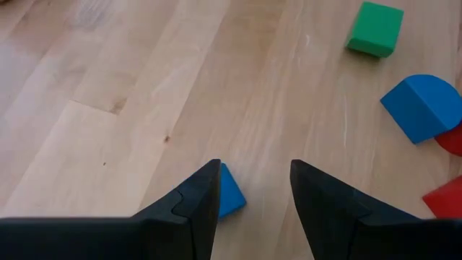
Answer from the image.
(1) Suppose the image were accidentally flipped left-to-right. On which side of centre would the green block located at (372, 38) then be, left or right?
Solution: left
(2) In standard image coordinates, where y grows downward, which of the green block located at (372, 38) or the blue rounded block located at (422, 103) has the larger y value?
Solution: the blue rounded block
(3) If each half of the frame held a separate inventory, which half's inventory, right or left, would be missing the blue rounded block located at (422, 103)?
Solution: left
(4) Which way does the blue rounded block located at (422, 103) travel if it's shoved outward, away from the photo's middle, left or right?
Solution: right
